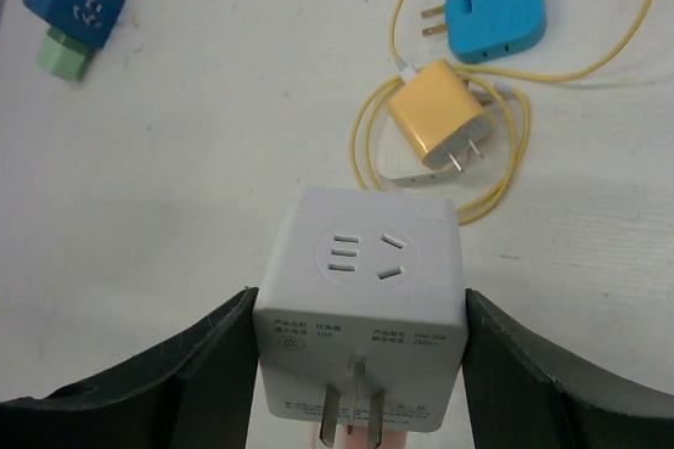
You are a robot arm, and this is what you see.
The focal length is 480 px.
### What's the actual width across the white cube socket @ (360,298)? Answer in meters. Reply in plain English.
The true width of the white cube socket @ (360,298) is 0.055 m.

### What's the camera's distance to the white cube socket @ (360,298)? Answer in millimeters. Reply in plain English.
In camera coordinates, the white cube socket @ (360,298) has a depth of 129 mm.

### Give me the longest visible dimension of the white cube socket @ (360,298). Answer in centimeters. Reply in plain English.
At full length, the white cube socket @ (360,298) measures close to 7.7 cm.

